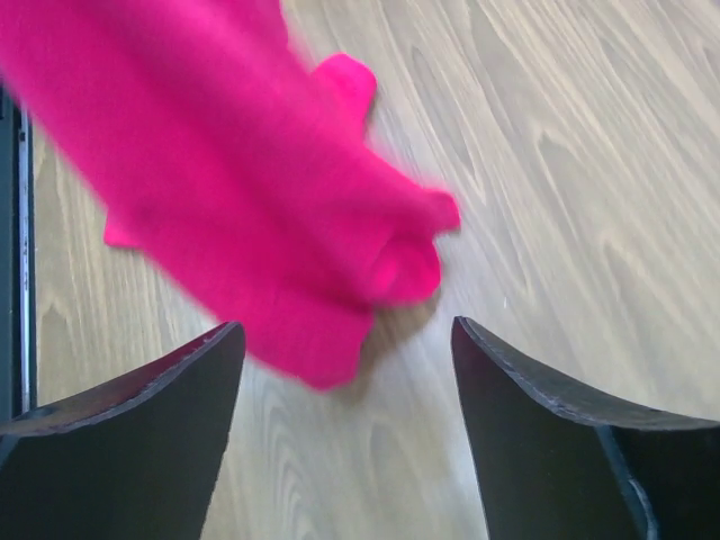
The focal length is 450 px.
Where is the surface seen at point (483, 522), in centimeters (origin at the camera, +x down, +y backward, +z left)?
(16.3, -28.8, -7.9)

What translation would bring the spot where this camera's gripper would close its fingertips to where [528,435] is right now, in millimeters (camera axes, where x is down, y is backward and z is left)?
(12, 66, -37)

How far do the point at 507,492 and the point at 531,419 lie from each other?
0.025 m

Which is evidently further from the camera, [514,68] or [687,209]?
[514,68]

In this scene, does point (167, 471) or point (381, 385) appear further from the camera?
point (381, 385)

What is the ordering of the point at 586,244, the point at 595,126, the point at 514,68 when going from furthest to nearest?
the point at 514,68 > the point at 595,126 > the point at 586,244

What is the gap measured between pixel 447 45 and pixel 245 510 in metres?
0.436

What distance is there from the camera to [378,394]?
12.75 inches

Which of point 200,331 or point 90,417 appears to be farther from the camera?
point 200,331

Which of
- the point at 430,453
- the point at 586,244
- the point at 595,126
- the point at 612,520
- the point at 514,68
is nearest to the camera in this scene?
the point at 612,520

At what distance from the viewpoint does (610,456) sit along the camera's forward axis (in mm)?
55

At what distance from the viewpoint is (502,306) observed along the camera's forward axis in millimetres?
335

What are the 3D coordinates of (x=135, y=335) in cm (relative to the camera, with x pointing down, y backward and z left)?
(5.1, -36.1, 18.5)

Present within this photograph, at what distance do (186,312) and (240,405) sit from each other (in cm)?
9.1

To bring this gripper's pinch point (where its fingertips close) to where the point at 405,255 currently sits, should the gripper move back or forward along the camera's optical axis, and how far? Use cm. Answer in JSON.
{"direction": "forward", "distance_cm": 15.8}

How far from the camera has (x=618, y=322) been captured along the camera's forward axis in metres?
0.322

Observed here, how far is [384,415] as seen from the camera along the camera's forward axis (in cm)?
31.8

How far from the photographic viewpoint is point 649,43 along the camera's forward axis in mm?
402

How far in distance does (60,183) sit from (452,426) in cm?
42.1

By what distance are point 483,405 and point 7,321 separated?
429 millimetres

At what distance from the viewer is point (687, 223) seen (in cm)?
34.0

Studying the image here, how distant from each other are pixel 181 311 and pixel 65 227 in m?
0.151

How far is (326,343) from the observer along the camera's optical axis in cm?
27.3

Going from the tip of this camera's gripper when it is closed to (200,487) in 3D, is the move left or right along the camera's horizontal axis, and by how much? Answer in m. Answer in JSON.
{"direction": "left", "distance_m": 0.035}

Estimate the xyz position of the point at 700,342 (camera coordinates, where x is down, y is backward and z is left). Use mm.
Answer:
(49, -310, -239)

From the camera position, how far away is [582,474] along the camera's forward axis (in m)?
0.063

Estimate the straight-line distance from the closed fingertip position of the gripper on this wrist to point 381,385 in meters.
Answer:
0.188
